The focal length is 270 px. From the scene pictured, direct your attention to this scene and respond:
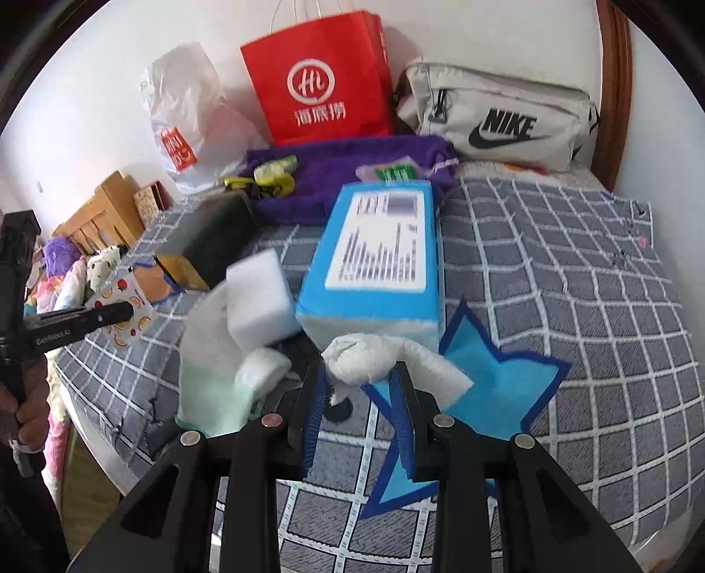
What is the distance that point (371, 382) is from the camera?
0.361 ft

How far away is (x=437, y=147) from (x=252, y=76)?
354mm

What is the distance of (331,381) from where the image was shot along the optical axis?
4.47 inches

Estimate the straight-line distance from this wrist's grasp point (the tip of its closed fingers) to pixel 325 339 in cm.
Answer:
6.0

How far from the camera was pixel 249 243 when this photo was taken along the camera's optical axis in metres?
0.319

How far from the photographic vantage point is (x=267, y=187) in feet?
1.055

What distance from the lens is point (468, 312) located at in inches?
8.10

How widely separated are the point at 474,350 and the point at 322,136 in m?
0.436

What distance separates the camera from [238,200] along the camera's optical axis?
0.292 metres

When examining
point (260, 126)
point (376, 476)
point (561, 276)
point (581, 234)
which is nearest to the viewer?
point (376, 476)

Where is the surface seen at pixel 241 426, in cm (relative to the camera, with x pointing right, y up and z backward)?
(-8.0, -8.7, -16.2)

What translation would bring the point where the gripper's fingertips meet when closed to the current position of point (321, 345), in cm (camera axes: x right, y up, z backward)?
(-2.7, 0.4, -6.4)

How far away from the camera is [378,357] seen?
4.27 inches

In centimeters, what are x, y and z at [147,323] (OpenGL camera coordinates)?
(-20.4, -2.3, -20.7)

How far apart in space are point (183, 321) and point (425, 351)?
25.9 cm

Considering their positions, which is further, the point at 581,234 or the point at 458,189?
the point at 458,189

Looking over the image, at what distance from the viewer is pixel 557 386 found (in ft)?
0.478

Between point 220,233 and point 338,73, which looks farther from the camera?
point 338,73

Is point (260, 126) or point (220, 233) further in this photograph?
point (260, 126)

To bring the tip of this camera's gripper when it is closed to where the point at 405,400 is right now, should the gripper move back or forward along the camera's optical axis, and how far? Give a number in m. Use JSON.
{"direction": "back", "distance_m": 0.041}

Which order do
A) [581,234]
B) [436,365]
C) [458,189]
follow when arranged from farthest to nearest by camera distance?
[458,189]
[581,234]
[436,365]

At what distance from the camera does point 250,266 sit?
0.712 feet

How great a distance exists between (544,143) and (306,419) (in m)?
0.483

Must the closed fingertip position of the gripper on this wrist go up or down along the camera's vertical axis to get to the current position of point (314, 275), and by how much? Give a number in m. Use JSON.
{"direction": "up", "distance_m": 0.053}

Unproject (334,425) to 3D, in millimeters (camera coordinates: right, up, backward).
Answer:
(-16, -84, -168)

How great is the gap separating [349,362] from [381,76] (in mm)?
450

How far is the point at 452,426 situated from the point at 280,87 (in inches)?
20.47
